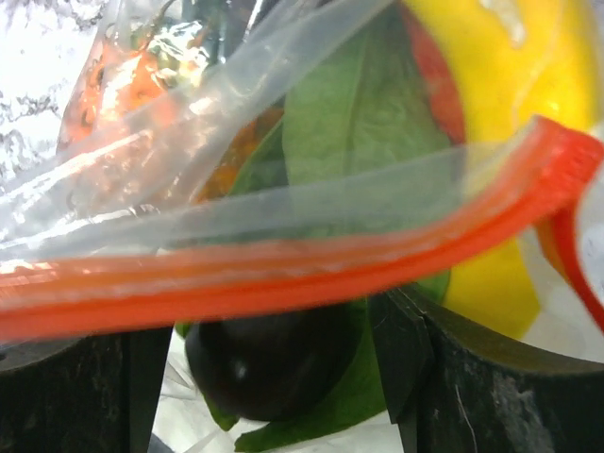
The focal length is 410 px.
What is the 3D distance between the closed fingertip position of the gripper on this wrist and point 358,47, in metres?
0.094

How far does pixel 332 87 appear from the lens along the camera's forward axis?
0.158 m

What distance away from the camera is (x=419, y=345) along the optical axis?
9.4cm

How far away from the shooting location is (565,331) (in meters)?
0.154

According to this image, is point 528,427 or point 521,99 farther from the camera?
point 521,99

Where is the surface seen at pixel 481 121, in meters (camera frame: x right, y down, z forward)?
(0.063, -0.037, 0.145)

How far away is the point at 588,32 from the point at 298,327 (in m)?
0.141

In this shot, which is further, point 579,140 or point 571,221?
point 571,221

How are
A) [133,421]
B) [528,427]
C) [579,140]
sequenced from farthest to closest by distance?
[579,140], [133,421], [528,427]

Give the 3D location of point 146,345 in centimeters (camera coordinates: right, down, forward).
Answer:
(-4.4, 3.4, 11.3)

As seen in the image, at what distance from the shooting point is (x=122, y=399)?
0.316 feet

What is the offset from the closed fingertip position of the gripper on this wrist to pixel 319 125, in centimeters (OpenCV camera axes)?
(1.7, -5.8, 0.9)

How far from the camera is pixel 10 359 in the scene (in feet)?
0.235

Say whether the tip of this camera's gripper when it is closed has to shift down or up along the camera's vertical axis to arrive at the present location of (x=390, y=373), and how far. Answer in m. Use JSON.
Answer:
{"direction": "down", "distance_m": 0.024}

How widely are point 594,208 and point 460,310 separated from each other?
0.198ft

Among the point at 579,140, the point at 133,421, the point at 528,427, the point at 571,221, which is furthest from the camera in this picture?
the point at 571,221

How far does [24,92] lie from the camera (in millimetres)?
428

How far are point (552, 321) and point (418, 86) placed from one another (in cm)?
10.2

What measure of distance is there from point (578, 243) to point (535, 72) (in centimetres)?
6.4

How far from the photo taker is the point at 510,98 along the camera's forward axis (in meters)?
0.141

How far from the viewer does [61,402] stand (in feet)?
0.232

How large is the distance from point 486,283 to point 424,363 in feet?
0.279

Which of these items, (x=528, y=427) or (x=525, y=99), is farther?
(x=525, y=99)

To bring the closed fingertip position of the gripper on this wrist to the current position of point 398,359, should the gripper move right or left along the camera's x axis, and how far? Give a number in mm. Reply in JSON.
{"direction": "right", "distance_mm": 37}

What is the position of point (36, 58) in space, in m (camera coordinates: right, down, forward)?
(-0.274, -0.173, 0.411)

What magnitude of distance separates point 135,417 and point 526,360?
0.093 meters

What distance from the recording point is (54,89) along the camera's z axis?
1.270 feet
